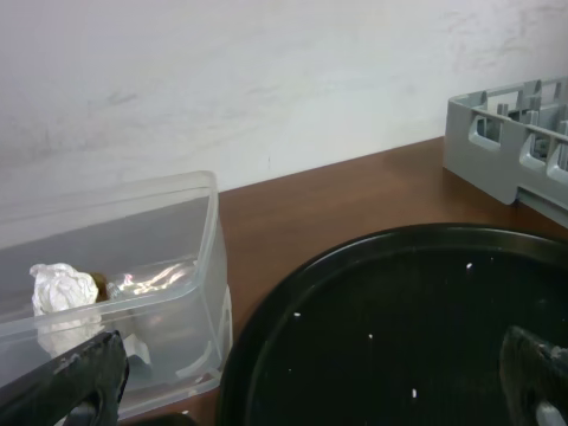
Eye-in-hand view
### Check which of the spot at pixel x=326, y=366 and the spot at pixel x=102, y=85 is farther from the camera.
spot at pixel x=102, y=85

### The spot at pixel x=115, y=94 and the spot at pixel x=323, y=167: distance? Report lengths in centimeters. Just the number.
33.2

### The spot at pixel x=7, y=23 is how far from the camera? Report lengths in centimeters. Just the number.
48.6

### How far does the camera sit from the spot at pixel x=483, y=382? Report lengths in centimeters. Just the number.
25.9

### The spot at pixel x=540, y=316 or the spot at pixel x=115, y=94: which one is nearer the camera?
spot at pixel x=540, y=316

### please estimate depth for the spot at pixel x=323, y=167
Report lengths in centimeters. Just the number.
66.1

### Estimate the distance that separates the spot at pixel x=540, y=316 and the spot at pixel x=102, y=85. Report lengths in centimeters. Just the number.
57.4

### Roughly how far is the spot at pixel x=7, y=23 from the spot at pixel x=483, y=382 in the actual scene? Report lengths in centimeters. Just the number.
62.7

